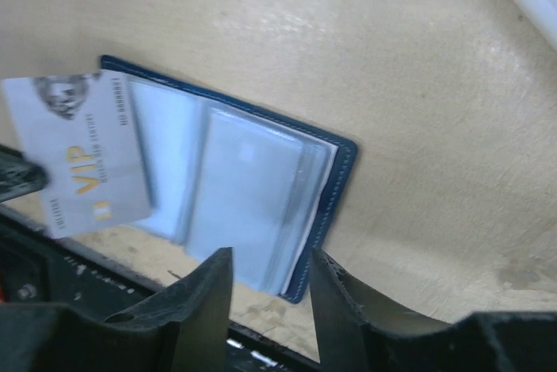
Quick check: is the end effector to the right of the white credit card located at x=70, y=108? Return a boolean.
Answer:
true
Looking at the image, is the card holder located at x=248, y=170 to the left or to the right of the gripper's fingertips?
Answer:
left
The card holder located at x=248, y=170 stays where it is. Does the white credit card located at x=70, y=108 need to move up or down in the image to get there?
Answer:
down
